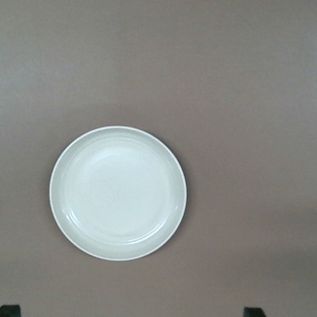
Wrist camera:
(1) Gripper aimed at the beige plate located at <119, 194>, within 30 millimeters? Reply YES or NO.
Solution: NO.
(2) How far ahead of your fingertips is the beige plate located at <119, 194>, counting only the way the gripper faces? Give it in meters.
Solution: 0.404
